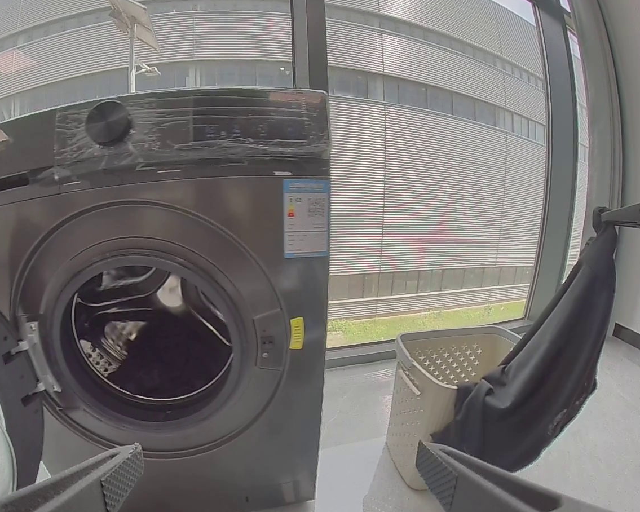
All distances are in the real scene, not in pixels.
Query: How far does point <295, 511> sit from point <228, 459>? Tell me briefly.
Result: Point <228, 459> and point <295, 511> are 25.9 cm apart.
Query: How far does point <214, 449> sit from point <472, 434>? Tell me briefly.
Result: Point <472, 434> and point <214, 449> are 49.1 cm apart.
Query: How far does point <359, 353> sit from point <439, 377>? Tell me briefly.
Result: Point <439, 377> and point <359, 353> are 47.8 cm apart.
